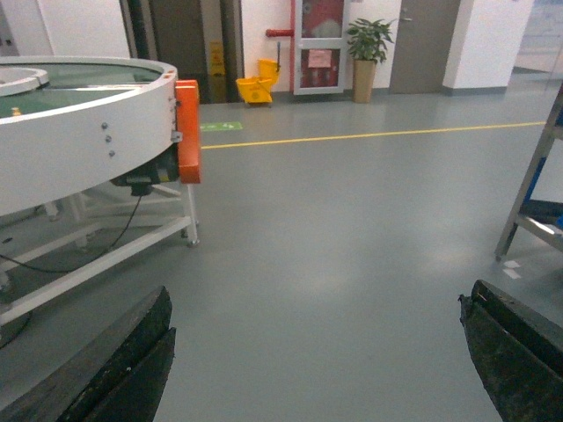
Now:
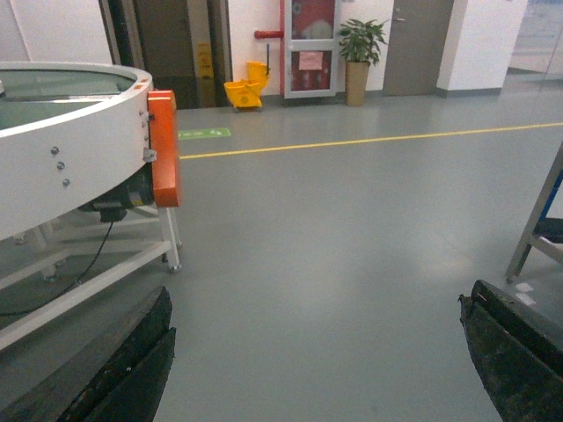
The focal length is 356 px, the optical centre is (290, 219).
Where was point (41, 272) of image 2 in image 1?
[75, 242]
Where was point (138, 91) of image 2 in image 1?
[167, 80]
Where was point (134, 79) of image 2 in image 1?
[159, 71]
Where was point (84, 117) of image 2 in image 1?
[124, 100]
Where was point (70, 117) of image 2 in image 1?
[113, 99]
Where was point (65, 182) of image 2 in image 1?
[110, 153]
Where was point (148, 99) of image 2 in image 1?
[175, 88]
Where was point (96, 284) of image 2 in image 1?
[125, 251]
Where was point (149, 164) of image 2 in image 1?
[175, 145]
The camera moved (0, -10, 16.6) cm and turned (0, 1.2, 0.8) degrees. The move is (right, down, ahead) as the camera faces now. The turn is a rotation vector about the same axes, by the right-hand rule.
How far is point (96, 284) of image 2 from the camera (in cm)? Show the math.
Match in image 1: (125, 251)
Lens distortion: small
Corrected for the turn = (125, 251) rotated by (0, -1.2, -0.8) degrees = (116, 254)
Shift in y = 254 - 284 = -30 px
Pixels from centre = 254 - 219 = 35 px
Depth = (focal length * move down - pixels from centre * move ahead) / shift = (356 * (-10) - 35 * 16.6) / (-30) = (-3560 - 581) / (-30) = -4141 / (-30) = 138.0 cm
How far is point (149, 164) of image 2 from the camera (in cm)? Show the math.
Match in image 1: (175, 145)
Lens distortion: small
Corrected for the turn = (175, 145) rotated by (0, -1.2, -0.8) degrees = (166, 146)
Shift in y = 146 - 164 = -18 px
Pixels from centre = 146 - 219 = -73 px
Depth = (focal length * move down - pixels from centre * move ahead) / shift = (356 * (-10) - (-73) * 16.6) / (-18) = (-3560 - (-1211.8)) / (-18) = -2348.2 / (-18) = 130.5 cm
